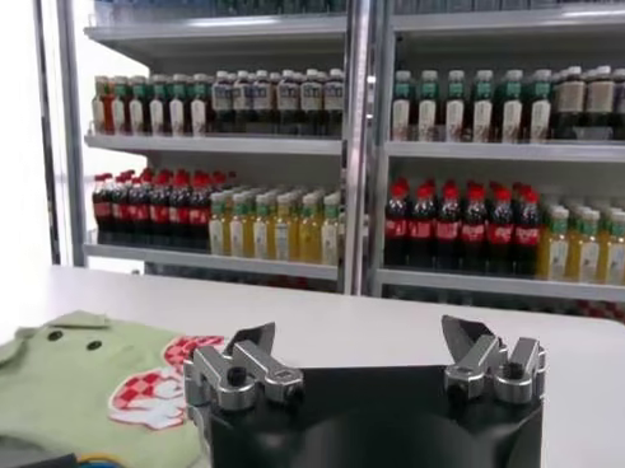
- I need to know: is the spot at pixel (475, 279) nearer the camera than the spot at pixel (443, 160) is? (yes/no)
- yes
- Does the spot at pixel (586, 202) fall at a range of less than 500 millimetres from the camera? (yes/no)
- no
- Give me the range from the camera to the spot at pixel (28, 383). (in mm) Roughly is fine.
- Close to 432 millimetres.
- Compare the depth of the spot at pixel (129, 65) and the spot at pixel (377, 277). Which is farther?
- I think the spot at pixel (129, 65).
- Can you tell how far the spot at pixel (50, 169) is from the camera in mm? Roughly is fine.
- 1380 millimetres from the camera.
